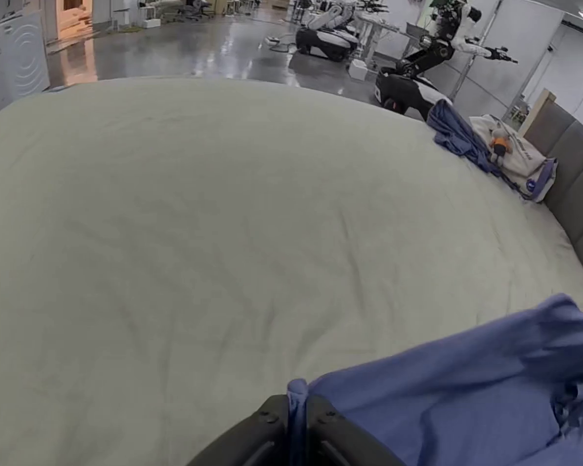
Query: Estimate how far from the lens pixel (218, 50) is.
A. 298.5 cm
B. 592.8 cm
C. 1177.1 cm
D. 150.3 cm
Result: A
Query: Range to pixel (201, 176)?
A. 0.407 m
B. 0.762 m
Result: A
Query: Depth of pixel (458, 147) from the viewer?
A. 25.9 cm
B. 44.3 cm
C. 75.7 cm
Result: C
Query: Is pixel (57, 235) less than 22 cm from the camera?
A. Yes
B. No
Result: B
